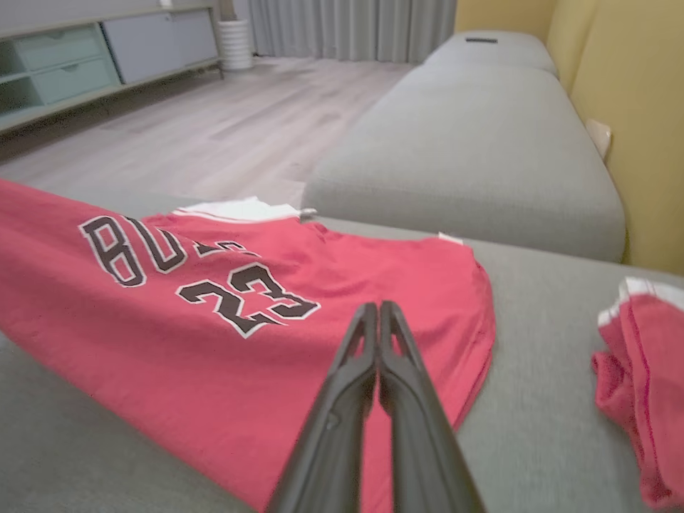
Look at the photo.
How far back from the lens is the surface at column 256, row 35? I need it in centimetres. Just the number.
380.7

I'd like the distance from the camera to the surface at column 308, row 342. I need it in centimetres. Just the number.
24.0

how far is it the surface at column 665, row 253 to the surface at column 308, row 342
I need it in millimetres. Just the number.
539

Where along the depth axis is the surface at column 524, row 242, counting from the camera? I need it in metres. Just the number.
0.541

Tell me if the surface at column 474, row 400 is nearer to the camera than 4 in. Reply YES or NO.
NO

